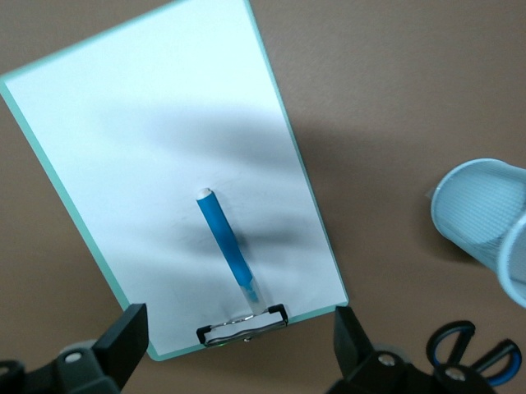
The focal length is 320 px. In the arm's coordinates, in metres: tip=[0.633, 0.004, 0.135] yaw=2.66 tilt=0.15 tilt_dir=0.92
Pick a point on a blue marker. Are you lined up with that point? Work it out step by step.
Blue marker: pixel (207, 200)
Going straight down, the gripper lands at: (255, 224)
Gap right in the image ≈ -0.041 m
Gap up in the image ≈ 0.027 m
Image right, in the arm's axes = (cos(yaw), sin(yaw)) = (cos(2.66), sin(2.66)) = (-0.886, 0.463)
Image up, in the arm's axes = (-sin(yaw), cos(yaw)) = (-0.463, -0.886)
Move = gap right × image right + gap up × image up = -0.041 × (-0.886, 0.463) + 0.027 × (-0.463, -0.886) = (0.024, -0.043) m
New position = tip + move = (0.633, 0.004) + (0.024, -0.043) = (0.657, -0.039) m
Distance to move = √(0.024² + (-0.043)²) = 0.049 m
Lined up (within 0.02 m)? 0.049 ≥ 0.02, so no
